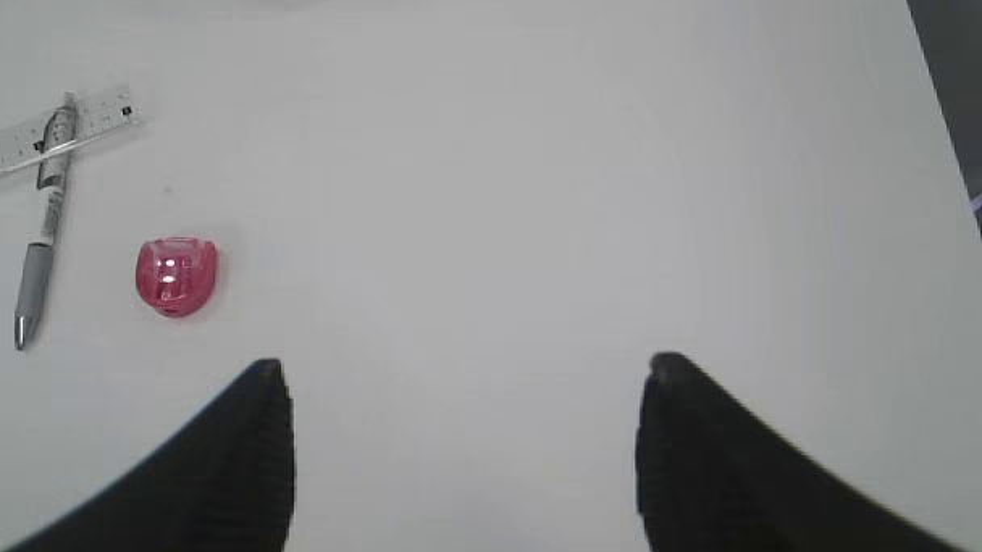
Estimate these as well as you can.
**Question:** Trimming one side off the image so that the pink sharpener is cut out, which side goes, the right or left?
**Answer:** Left

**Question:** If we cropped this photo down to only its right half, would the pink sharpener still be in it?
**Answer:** No

